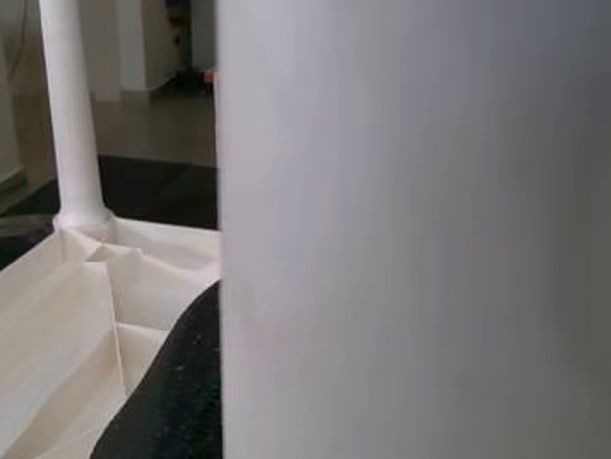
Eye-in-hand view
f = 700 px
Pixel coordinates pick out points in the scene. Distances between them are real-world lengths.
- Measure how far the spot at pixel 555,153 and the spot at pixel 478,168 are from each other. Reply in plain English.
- Going straight from the spot at pixel 555,153 to the spot at pixel 478,168 covers 0.2 in.
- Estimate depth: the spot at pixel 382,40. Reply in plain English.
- Looking through the camera, the spot at pixel 382,40 is about 2.0 in away.
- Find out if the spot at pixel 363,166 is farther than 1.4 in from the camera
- yes
